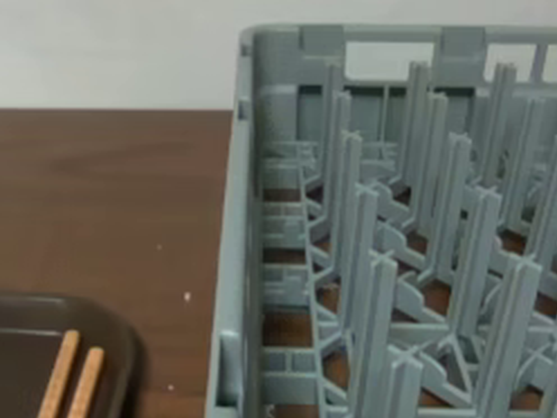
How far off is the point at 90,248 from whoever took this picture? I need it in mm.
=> about 433 millimetres
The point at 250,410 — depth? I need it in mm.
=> about 232 millimetres
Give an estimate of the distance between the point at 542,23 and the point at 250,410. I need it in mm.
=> about 457 millimetres
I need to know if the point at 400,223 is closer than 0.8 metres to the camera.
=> yes
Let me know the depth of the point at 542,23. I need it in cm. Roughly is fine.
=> about 58 centimetres
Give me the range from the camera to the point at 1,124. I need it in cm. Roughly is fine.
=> about 58 centimetres
